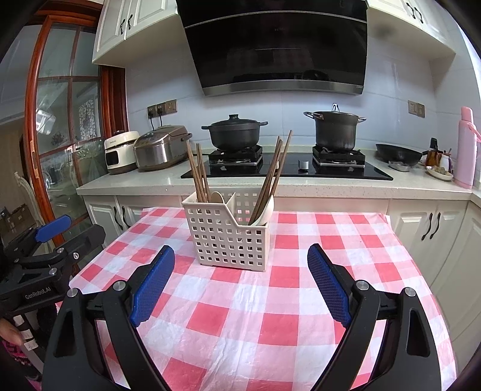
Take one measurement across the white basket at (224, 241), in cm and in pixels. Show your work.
Physical size: about 16.0 cm
Edges: (225, 266), (226, 187)
Size in pixels = sqrt((226 - 225)^2 + (266 - 187)^2) = 79 px
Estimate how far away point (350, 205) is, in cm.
51.4
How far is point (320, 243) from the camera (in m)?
0.406
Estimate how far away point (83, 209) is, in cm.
97.6
